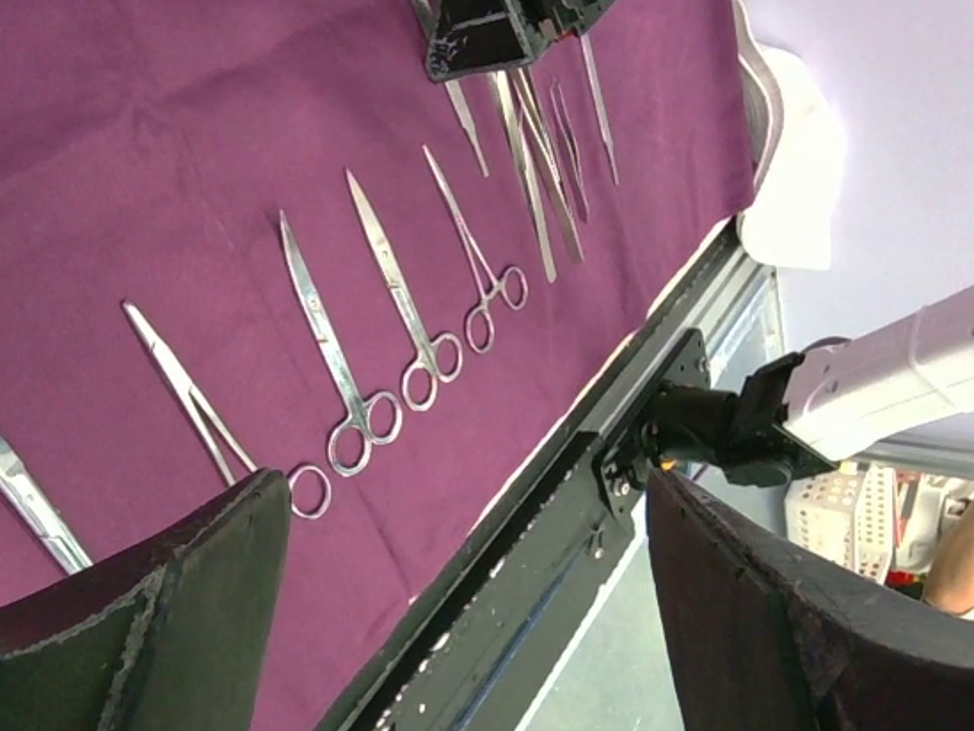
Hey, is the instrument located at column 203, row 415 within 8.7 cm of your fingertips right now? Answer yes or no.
no
